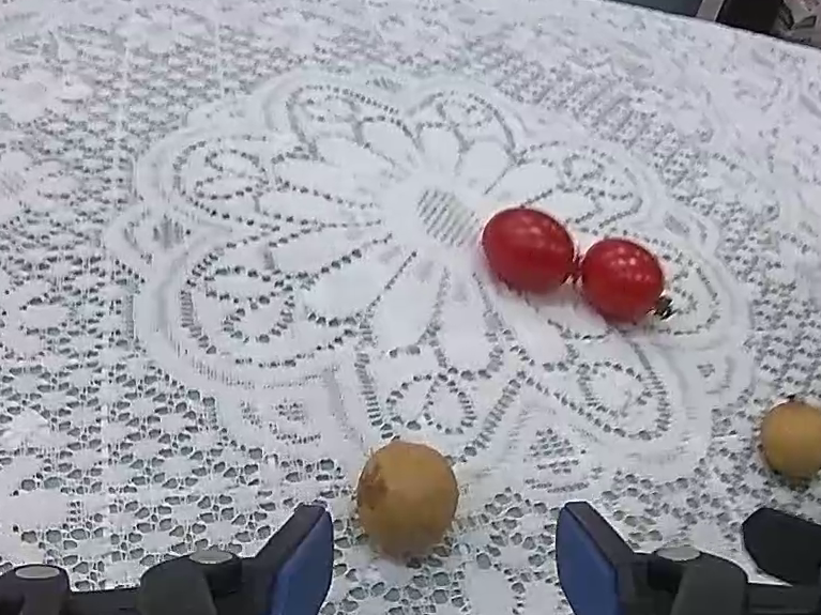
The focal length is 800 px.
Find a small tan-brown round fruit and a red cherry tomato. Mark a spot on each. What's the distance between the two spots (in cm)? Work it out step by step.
Small tan-brown round fruit: at (407, 489), depth ~ 19.9 cm
Red cherry tomato: at (526, 248), depth ~ 28.5 cm
Offset in the image plane ~ 7.9 cm
Depth offset = 28.5 - 19.9 = 8.6 cm
Total distance = sqrt(offset in the image plane**2 + depth offset**2) = sqrt(7.9**2 + 8.6**2) = 11.7 cm
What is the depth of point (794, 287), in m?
0.349
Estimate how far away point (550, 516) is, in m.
0.229
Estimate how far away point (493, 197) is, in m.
0.338
